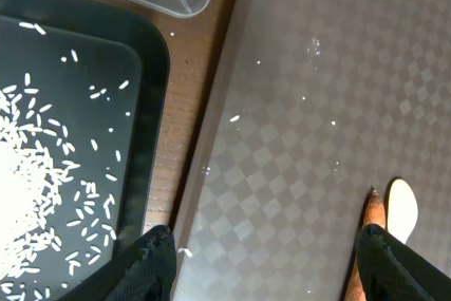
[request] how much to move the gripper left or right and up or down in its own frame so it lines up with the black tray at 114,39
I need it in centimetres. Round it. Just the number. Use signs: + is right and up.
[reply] (-9, 3)
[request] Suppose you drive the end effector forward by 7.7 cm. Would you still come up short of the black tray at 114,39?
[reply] Yes.
